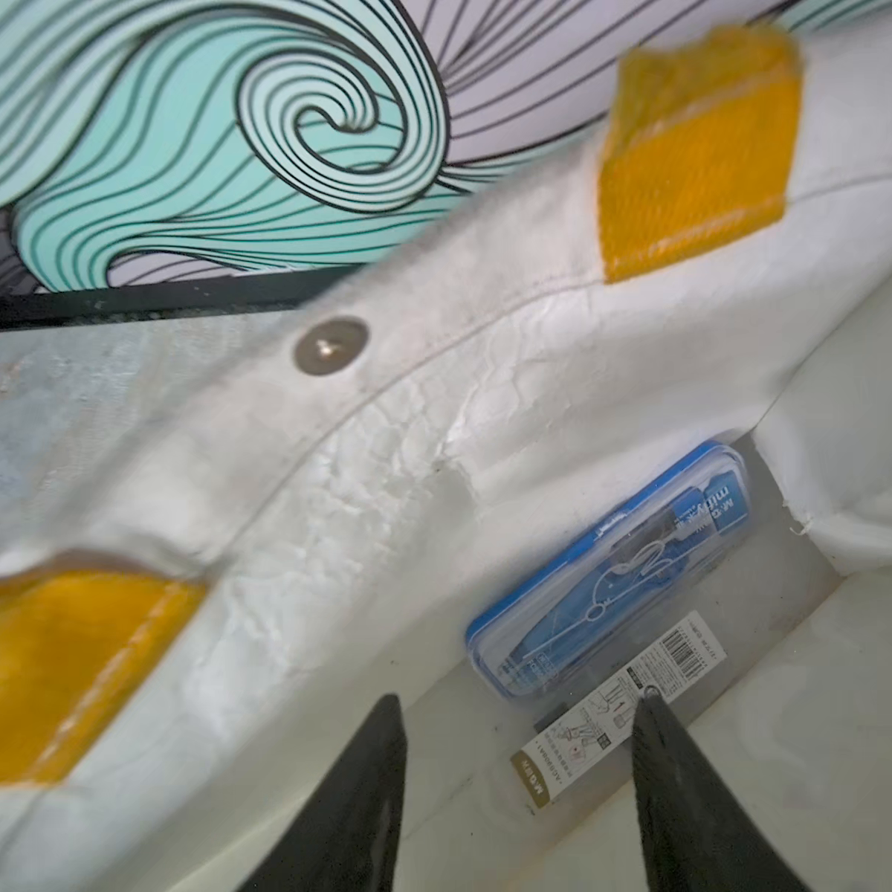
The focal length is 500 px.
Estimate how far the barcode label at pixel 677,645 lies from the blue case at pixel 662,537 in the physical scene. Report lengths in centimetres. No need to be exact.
5 cm
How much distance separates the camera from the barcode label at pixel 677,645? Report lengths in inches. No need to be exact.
10 in
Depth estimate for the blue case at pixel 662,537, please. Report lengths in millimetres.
234 mm
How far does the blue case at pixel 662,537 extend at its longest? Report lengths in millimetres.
149 mm
